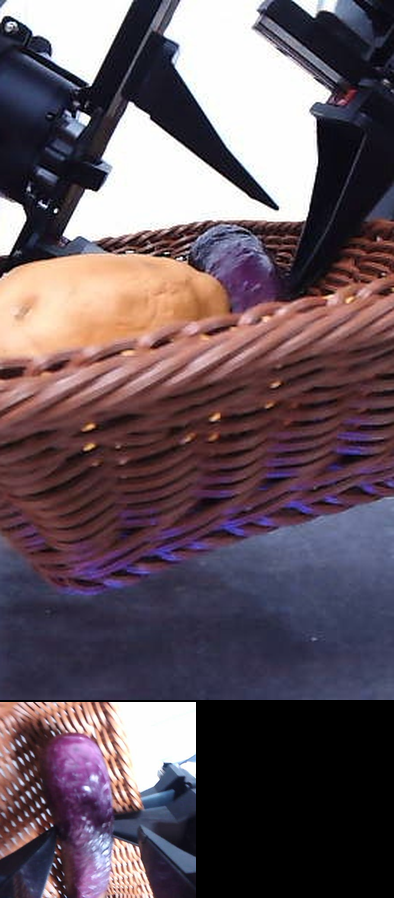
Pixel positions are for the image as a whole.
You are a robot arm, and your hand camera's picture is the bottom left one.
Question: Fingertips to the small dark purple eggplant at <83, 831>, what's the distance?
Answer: 3.0 cm.

